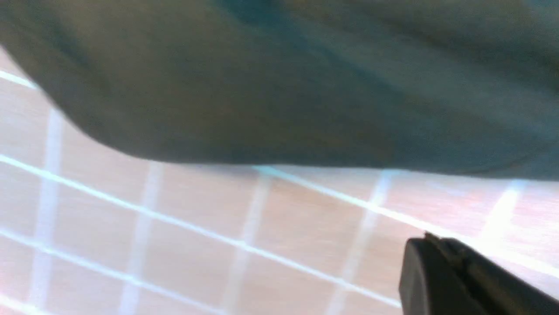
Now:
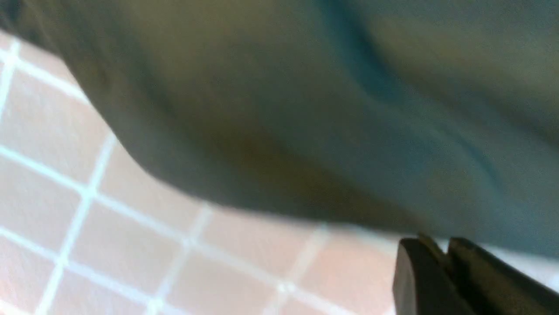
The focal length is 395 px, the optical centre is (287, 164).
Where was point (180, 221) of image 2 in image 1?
[132, 189]
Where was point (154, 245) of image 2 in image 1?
[115, 217]
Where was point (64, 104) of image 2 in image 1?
[14, 97]
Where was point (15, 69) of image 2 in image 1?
out of view
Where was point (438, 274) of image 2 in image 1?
on the gripper
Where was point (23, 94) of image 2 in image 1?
out of view
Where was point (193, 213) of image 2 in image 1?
[142, 180]
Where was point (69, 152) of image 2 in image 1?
[26, 141]
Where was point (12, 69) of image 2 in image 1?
out of view
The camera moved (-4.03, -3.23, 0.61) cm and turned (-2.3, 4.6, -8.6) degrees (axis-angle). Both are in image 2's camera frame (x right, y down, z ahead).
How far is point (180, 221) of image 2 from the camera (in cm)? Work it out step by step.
Same point in image 1: (132, 189)
Lens distortion: small
With the camera's turn undone = (132, 189) rotated by (2.3, -4.6, 8.6) degrees = (93, 147)
Shift in x = 93 - 180 = -87 px
Pixels from centre = 93 - 287 = -194 px
Depth = (focal length · move right - pixels from centre · move ahead) / shift = (395 · (-4.03) - (-194) · 0.61) / (-87) = (-1591.85 - (-118.34)) / (-87) = -1473.51 / (-87) = 16.9 cm
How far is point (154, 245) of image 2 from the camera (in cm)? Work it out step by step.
Same point in image 1: (115, 217)
Lens distortion: small
With the camera's turn undone = (115, 217) rotated by (2.3, -4.6, 8.6) degrees = (71, 173)
Shift in x = 71 - 154 = -83 px
Pixels from centre = 71 - 287 = -216 px
Depth = (focal length · move right - pixels from centre · move ahead) / shift = (395 · (-4.03) - (-216) · 0.61) / (-83) = (-1591.85 - (-131.76)) / (-83) = -1460.09 / (-83) = 17.6 cm
